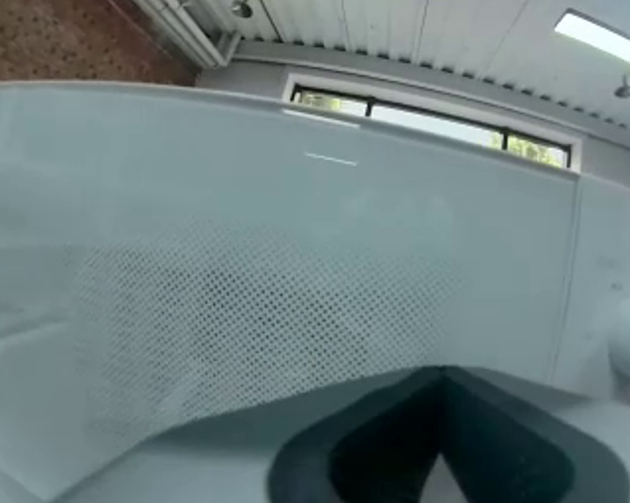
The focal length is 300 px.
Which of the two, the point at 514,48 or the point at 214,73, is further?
the point at 214,73

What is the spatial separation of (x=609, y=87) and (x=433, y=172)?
134.69 inches

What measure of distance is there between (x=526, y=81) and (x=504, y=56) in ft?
1.585

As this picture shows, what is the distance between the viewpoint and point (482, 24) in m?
1.705

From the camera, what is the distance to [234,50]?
2.926 metres

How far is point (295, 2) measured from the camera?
2214mm

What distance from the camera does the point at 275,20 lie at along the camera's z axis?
2.551 metres

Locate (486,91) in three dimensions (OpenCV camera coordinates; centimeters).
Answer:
(167.2, -170.6, 247.2)

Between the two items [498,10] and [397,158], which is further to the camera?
[498,10]

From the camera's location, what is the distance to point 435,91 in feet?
8.839

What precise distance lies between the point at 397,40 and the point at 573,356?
305.7 cm

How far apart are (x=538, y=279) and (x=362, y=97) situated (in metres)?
3.483

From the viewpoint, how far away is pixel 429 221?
3.99 inches

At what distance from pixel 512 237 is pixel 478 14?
2.594 metres

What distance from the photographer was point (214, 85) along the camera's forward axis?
317.0 cm

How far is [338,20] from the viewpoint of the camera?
2313 mm

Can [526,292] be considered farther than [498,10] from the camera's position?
No

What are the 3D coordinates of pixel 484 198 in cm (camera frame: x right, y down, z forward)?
(6.4, -2.1, 10.0)

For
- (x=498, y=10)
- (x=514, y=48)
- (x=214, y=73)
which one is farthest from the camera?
(x=214, y=73)

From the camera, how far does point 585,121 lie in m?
2.216

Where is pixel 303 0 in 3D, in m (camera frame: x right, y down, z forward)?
(-0.273, -2.096, 2.162)

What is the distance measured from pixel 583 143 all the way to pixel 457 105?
64.53 inches

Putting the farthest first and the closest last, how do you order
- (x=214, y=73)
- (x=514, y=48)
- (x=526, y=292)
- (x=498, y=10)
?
(x=214, y=73), (x=514, y=48), (x=498, y=10), (x=526, y=292)
